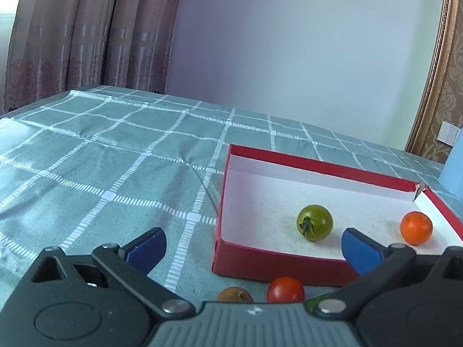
**Estimate the true distance between the green tomato near (314, 223) and the orange near (415, 226). Round it.**
14 centimetres.

**Estimate the camera's range to the green tomato near (314, 223). Round it.**
23 centimetres.

**How much is the width of the green tomato near (314, 223)? Round it.**
3 centimetres.

**Say the depth of the orange. Round it.**
27 centimetres.

